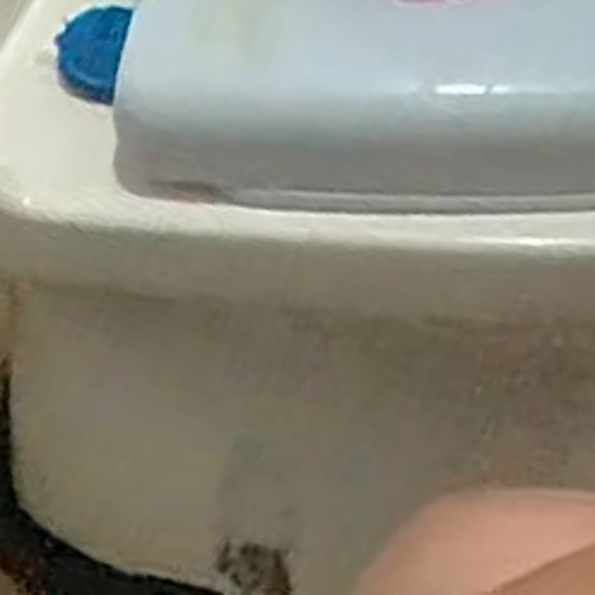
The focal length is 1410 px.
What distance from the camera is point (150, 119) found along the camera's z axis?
0.569m

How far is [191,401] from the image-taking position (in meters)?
0.845

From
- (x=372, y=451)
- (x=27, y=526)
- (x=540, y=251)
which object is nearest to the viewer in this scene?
(x=540, y=251)

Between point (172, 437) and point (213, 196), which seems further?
point (172, 437)

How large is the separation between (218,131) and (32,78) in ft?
0.432

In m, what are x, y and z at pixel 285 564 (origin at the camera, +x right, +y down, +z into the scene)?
(-0.008, 0.165, 0.889)

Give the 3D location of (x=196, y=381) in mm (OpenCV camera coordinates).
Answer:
(-60, 50, 836)

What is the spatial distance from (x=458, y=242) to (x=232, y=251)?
0.308ft

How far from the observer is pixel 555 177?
576 millimetres

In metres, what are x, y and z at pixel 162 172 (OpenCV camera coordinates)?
(-0.057, -0.053, 0.589)

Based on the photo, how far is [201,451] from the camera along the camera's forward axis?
34.07 inches

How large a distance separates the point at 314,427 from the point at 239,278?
24.3 centimetres

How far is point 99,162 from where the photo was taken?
621mm

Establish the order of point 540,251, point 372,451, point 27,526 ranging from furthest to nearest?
point 27,526 > point 372,451 > point 540,251

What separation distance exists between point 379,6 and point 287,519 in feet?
1.276

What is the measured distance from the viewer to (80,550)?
931 millimetres

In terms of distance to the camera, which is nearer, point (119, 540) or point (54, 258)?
point (54, 258)

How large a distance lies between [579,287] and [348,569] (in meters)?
0.341

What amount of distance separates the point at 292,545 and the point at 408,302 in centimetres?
31.2

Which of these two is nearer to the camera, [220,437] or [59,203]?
[59,203]

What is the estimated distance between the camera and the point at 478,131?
0.568m

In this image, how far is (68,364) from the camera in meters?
0.875

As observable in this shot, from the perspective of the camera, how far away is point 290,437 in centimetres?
84.1
